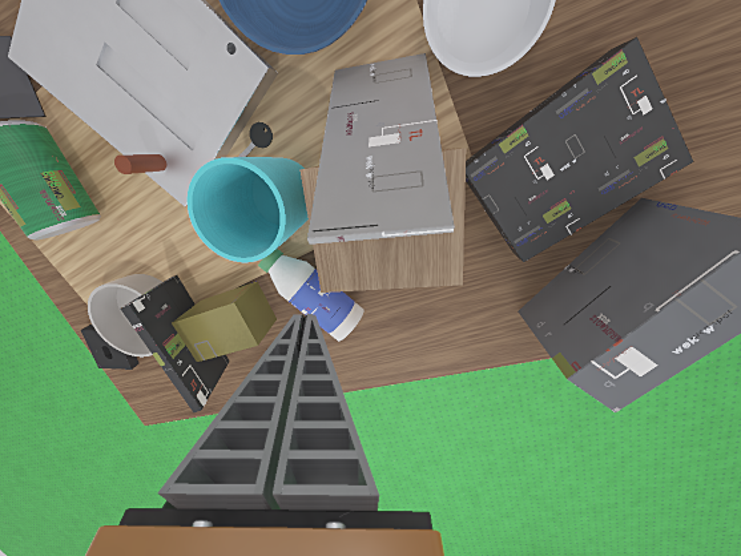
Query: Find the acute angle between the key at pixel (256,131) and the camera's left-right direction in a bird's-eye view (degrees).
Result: 30 degrees
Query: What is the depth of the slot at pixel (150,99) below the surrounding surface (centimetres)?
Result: 0.4 cm
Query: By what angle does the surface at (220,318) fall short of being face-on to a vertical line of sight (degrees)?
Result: 0 degrees
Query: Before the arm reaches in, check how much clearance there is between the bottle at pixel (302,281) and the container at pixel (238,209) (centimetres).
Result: 1.5 cm
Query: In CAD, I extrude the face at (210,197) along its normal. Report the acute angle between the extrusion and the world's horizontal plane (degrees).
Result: 1 degree
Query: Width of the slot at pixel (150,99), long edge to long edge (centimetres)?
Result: 2.4 cm
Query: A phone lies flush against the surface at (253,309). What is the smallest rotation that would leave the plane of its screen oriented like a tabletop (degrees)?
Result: 90 degrees
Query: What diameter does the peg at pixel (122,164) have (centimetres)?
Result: 1.7 cm
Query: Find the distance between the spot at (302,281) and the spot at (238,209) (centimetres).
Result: 10.0 cm
